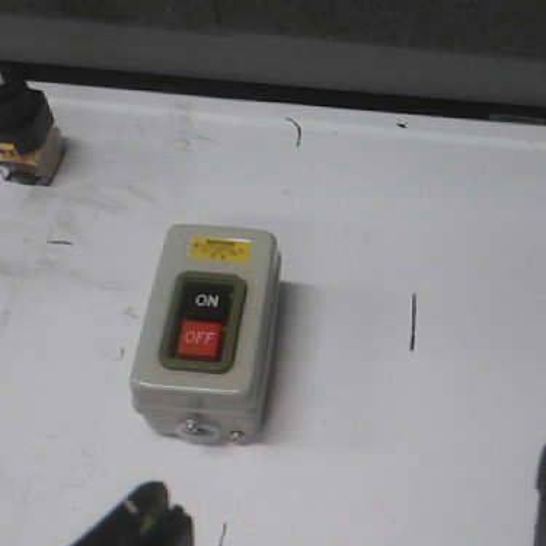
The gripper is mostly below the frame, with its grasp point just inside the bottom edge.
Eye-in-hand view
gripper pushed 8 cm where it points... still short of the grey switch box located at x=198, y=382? Yes.
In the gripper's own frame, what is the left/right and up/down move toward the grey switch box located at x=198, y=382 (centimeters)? In the tool frame, pointing the fingers straight at the grey switch box located at x=198, y=382 calls for a shift of 7 cm to the left and 6 cm down.
